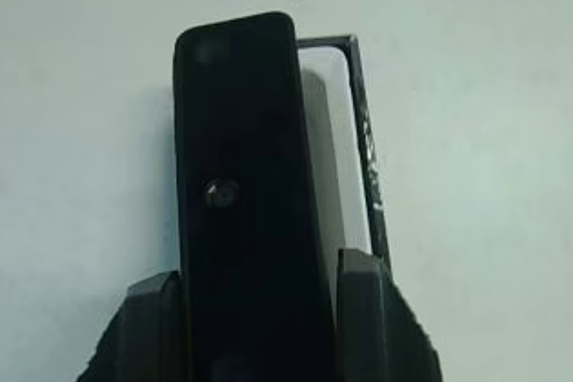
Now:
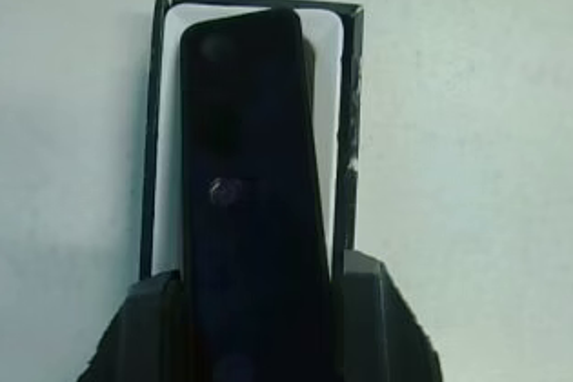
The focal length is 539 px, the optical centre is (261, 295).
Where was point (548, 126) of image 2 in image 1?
[556, 118]
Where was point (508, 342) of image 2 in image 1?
[571, 331]
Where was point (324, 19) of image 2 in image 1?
[327, 54]
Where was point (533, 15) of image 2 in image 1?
[516, 28]
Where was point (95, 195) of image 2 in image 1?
[130, 247]
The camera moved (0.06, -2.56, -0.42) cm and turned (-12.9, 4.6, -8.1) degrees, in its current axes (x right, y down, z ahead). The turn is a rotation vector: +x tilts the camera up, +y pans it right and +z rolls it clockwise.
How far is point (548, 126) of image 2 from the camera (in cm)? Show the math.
Same point in image 1: (556, 118)
Lens distortion: small
With the camera's turn undone = (556, 118) rotated by (12.9, -4.6, 8.1) degrees = (558, 27)
Shift in y = 27 - 126 = -99 px
Pixels from centre = 27 - 295 = -268 px
Depth = (focal length * move down - pixels from centre * move ahead) / shift = (539 * (-2.56) - (-268) * (-0.42)) / (-99) = (-1379.84 - 112.56) / (-99) = -1492.4 / (-99) = 15.1 cm
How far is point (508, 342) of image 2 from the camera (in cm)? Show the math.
Same point in image 1: (571, 331)
Lens distortion: small
With the camera's turn undone = (571, 331) rotated by (12.9, -4.6, 8.1) degrees = (517, 249)
Shift in y = 249 - 342 = -93 px
Pixels from centre = 249 - 295 = -46 px
Depth = (focal length * move down - pixels from centre * move ahead) / shift = (539 * (-2.56) - (-46) * (-0.42)) / (-93) = (-1379.84 - 19.32) / (-93) = -1399.16 / (-93) = 15.0 cm
